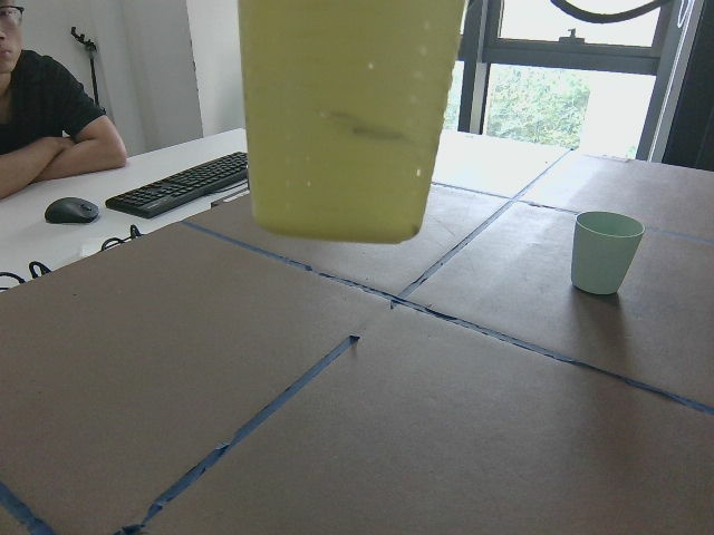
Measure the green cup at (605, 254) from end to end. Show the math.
Physical size ≈ 9.9 cm
Opposite edges: (601, 293), (611, 213)
Apparent size = √((611 − 601)² + (293 − 213)²) = 81 px
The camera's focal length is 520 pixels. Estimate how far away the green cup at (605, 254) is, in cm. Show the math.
Depth = focal length × physical size / apparent size = 520 × 9.9 / 81 = 63.6 cm
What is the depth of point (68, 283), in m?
0.647
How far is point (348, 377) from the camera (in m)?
0.493
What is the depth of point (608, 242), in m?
0.585
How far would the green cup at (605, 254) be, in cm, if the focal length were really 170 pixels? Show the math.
Depth = focal length × physical size / apparent size = 170 × 9.9 / 81 = 20.8 cm
